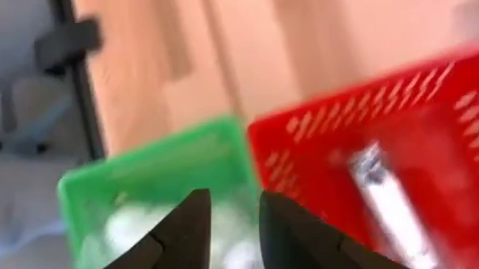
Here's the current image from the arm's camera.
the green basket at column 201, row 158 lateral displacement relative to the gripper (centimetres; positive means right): -1.1
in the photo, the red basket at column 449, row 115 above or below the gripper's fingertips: above
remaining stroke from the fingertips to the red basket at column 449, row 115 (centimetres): 9.0
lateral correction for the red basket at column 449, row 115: right
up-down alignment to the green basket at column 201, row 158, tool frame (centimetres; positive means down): 2.8
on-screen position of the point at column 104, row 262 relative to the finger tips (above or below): below
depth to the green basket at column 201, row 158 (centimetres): 20.9
